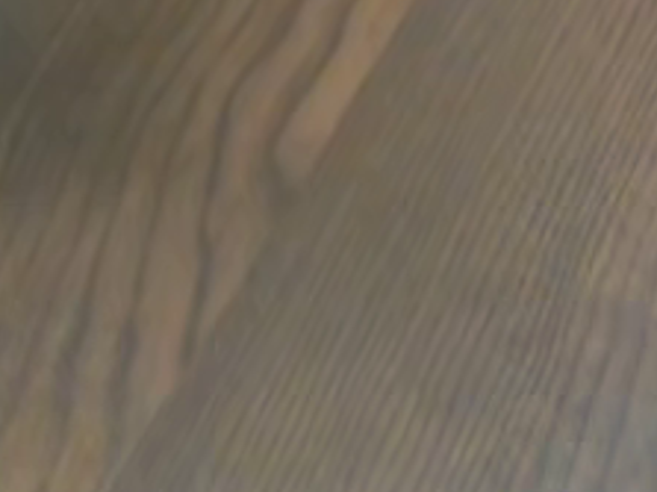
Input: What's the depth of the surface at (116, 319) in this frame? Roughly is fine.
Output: Approx. 368 millimeters.
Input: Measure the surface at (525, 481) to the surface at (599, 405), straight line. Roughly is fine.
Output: Approx. 37 millimeters.
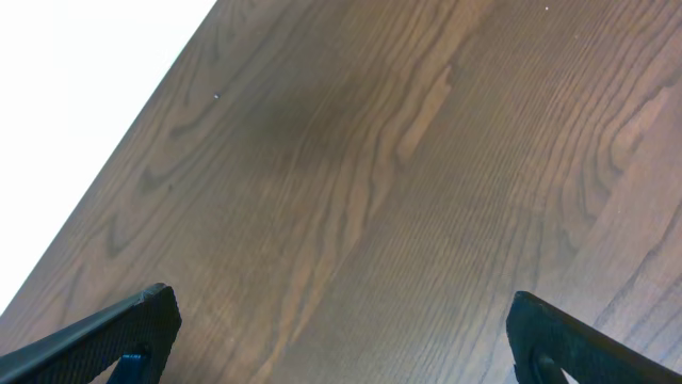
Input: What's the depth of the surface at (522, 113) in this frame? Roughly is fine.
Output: Approx. 353 millimeters.
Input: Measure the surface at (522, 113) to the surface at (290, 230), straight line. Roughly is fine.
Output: Approx. 275 millimeters.
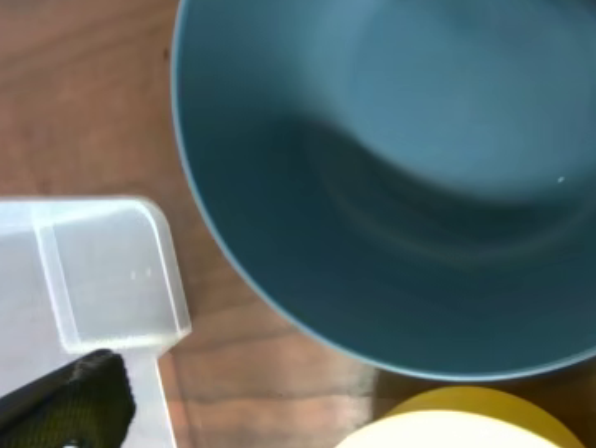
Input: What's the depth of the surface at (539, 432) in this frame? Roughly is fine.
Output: Approx. 166 millimeters.
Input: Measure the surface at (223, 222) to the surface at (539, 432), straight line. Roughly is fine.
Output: Approx. 122 millimeters.
